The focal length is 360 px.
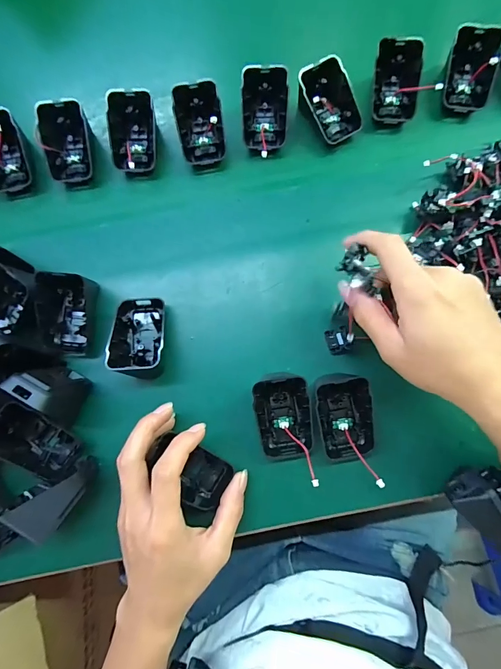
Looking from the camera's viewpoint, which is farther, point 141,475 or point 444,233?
point 444,233

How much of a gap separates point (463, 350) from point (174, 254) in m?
0.247

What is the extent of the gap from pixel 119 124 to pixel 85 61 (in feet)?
1.241

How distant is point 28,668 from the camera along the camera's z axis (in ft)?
1.145

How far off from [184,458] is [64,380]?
5.04 inches

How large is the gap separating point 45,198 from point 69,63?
373 mm

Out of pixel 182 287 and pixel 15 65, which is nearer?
pixel 182 287

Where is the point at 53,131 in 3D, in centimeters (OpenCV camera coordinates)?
(-18.7, -19.3, 33.9)

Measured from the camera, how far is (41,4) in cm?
50.7

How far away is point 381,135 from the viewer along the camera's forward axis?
363mm

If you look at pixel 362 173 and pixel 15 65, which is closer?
pixel 362 173

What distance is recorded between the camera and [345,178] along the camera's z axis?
0.352m

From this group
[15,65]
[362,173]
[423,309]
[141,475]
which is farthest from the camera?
[15,65]

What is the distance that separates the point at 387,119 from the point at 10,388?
0.409 m

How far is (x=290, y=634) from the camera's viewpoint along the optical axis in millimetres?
324

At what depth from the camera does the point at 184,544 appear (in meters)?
0.254

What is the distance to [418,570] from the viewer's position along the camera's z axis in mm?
390

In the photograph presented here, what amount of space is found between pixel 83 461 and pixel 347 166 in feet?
1.217

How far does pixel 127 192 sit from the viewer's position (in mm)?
359

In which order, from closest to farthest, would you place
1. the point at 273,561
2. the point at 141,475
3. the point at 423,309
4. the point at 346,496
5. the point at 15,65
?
the point at 423,309 → the point at 141,475 → the point at 346,496 → the point at 273,561 → the point at 15,65

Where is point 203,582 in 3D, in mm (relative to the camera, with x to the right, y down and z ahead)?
(-35, 184, 265)

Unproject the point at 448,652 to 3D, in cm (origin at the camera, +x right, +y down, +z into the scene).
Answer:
(19.7, 31.7, 35.7)

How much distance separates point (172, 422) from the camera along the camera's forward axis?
1.017ft
